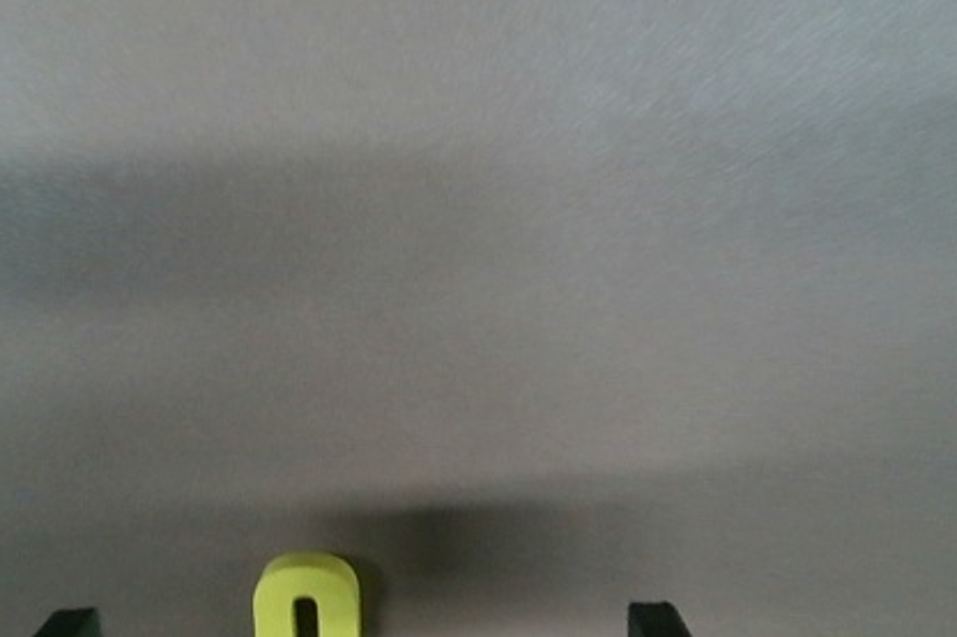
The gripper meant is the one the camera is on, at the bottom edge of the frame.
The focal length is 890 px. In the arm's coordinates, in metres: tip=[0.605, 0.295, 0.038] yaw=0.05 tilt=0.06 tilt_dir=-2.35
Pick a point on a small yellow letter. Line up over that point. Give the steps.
Small yellow letter: at (320, 578)
Where the gripper would land: (385, 526)
Gap right in the image: about -0.013 m
Gap up in the image: about -0.008 m
Image right, in the arm's axes = (cos(yaw), sin(yaw)) = (cos(0.05), sin(0.05)) = (0.999, 0.050)
Image up, in the arm's axes = (-sin(yaw), cos(yaw)) = (-0.050, 0.999)
Move = gap right * image right + gap up * image up = -0.013 * (0.999, 0.050) + (-0.008) * (-0.050, 0.999) = (-0.013, -0.009) m
New position = tip + move = (0.605, 0.295) + (-0.013, -0.009) = (0.592, 0.286) m
Length of the move = sqrt((-0.013)^2 + (-0.009)^2) = 0.016 m
Lined up to begin with (within 0.02 m)? 0.016 < 0.02, so yes
